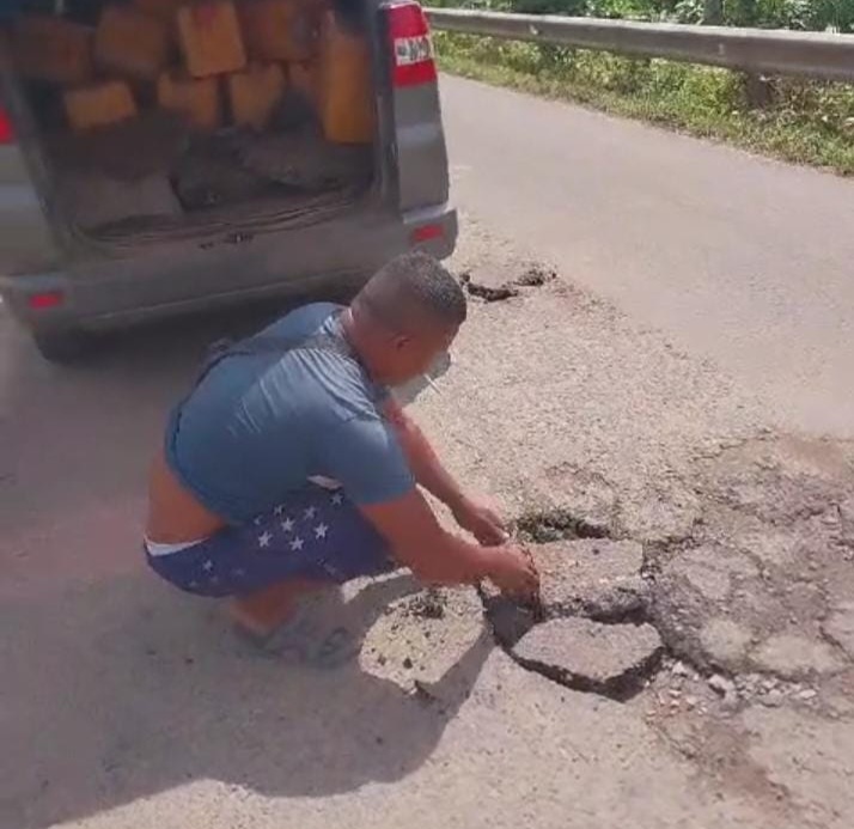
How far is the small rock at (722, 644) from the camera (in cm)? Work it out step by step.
Opposite edges: (700, 632), (748, 655)
Actual span ≈ 12.5 cm
Apparent span = √((748 − 700)² + (655 − 632)²) = 53 px
Focal length ≈ 1210 px
Depth = focal length × actual span / apparent span = 1210 × 12.5 / 53 = 285.4 cm
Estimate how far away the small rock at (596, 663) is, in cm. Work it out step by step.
Opposite edges: (508, 652), (662, 663)
Actual span ≈ 36.9 cm
Apparent span = √((662 − 508)² + (663 − 652)²) = 154 px
Depth = focal length × actual span / apparent span = 1210 × 36.9 / 154 = 289.9 cm
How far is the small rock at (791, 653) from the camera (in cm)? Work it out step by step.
Opposite edges: (749, 657), (841, 655)
Actual span ≈ 21.6 cm
Apparent span = √((841 − 749)² + (657 − 655)²) = 92 px
Depth = focal length × actual span / apparent span = 1210 × 21.6 / 92 = 284.1 cm
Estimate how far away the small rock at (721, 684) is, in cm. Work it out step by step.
Opposite edges: (708, 676), (735, 697)
Actual span ≈ 8.0 cm
Apparent span = √((735 − 708)² + (697 − 676)²) = 34 px
Depth = focal length × actual span / apparent span = 1210 × 8.0 / 34 = 284.7 cm
